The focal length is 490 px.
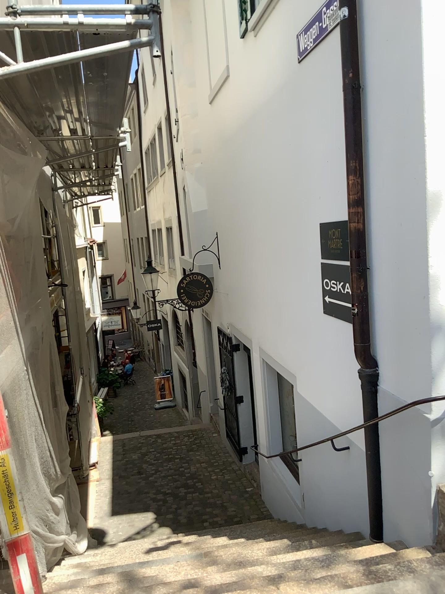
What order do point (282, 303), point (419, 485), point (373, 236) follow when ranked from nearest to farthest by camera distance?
point (419, 485) → point (373, 236) → point (282, 303)

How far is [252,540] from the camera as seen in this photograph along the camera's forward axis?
3.89 metres

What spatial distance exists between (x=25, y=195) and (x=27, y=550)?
99.3 inches

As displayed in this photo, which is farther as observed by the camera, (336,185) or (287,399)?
(287,399)

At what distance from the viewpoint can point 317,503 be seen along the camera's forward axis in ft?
14.6

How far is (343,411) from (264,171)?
7.91 feet

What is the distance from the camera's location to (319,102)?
3566mm

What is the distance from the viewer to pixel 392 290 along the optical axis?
2812 mm

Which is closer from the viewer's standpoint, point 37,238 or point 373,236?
point 373,236

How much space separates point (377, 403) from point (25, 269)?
2.79 metres

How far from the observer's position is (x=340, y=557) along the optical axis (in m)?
2.71

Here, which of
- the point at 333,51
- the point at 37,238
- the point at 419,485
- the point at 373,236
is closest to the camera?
the point at 419,485

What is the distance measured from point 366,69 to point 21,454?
2.91 m

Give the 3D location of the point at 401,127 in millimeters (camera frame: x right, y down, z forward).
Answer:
(916, -864, 2549)

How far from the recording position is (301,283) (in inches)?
167

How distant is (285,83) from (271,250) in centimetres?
154

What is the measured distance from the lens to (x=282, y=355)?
490 cm

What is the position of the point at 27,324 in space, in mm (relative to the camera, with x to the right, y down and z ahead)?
(-1494, 226, 3775)

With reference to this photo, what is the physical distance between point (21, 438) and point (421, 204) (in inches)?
97.2

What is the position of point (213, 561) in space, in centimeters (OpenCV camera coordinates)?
(-7, 176, 328)

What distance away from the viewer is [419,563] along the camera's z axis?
7.42 feet

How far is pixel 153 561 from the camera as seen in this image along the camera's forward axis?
3.55 meters

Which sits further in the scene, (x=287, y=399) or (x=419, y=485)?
(x=287, y=399)
